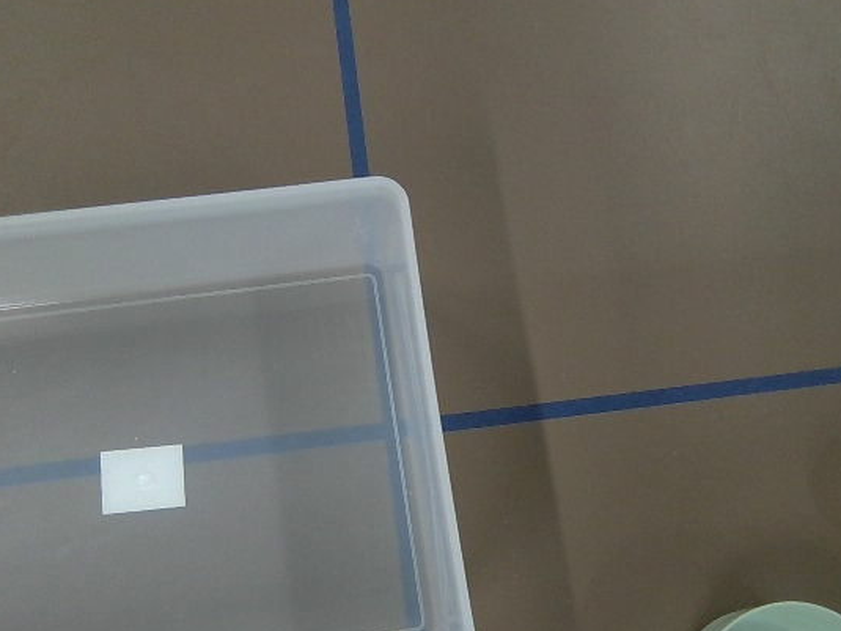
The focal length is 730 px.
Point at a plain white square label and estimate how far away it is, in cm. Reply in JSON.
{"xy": [143, 479], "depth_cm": 41.0}
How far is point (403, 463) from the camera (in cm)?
42.3
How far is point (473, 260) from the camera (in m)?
0.451
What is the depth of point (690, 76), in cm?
48.5
